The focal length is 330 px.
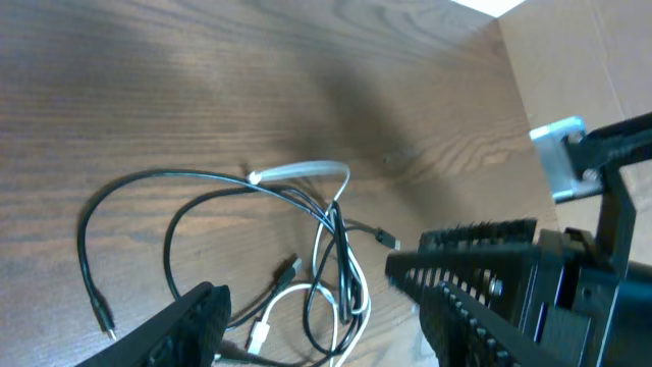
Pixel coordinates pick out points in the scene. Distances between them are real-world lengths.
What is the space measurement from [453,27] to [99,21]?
62.2cm

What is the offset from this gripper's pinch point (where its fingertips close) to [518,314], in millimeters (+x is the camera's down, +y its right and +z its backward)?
(23, 84, -48)

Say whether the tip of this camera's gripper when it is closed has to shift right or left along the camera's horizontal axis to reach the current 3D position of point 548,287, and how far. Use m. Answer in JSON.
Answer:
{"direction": "right", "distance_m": 0.095}

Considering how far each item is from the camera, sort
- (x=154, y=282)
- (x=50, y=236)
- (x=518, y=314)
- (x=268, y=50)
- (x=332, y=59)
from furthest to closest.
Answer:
(x=332, y=59) → (x=268, y=50) → (x=154, y=282) → (x=50, y=236) → (x=518, y=314)

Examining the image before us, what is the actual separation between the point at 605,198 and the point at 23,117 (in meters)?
0.363

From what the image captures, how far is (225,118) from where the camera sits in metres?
0.329

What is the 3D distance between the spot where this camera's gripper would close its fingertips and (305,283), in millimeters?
260

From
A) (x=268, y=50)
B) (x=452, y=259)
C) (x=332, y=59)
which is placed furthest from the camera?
(x=332, y=59)

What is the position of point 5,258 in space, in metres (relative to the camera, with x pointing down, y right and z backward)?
(0.049, -0.212, -0.216)

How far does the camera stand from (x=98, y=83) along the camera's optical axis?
268mm

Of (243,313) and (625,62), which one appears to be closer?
(243,313)

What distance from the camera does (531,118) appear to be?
0.791m

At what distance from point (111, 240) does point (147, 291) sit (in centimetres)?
4.8

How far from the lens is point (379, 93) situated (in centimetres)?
48.2

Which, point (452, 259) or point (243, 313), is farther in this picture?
point (243, 313)

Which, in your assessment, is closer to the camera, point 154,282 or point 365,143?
point 154,282

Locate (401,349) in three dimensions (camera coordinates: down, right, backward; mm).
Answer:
(204, 90, -406)

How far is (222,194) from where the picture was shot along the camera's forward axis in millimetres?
312

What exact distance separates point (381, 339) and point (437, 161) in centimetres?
28.7

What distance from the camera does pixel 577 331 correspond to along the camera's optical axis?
135 millimetres

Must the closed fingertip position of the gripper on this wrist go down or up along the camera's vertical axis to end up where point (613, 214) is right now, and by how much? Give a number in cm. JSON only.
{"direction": "up", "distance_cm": 2.0}

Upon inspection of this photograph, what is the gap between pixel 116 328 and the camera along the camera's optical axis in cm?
24.3

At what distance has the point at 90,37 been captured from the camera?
0.271 metres

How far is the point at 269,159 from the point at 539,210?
2.172ft

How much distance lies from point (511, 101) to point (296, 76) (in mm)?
602

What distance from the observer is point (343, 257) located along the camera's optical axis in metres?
0.336

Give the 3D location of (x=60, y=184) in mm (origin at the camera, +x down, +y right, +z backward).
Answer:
(0, -197, -240)
